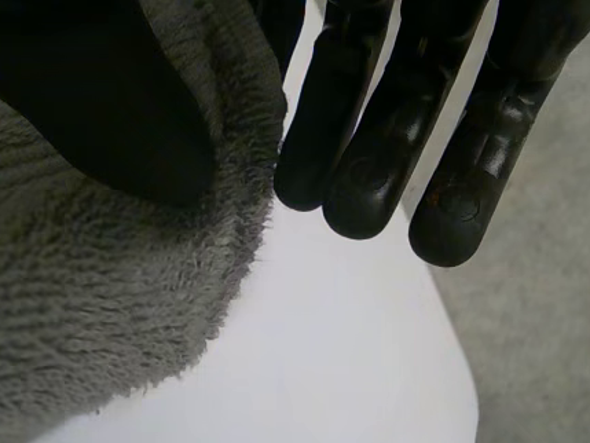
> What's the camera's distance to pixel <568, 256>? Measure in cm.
About 54.9cm from the camera.
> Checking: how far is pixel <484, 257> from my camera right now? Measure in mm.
It's roughly 582mm from the lens.
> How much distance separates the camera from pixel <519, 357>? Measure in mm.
591mm or so.
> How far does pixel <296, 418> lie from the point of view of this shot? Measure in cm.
Close to 27.4cm.
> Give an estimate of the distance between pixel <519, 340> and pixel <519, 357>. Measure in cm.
~2.0cm
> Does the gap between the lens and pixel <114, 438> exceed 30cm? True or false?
False.
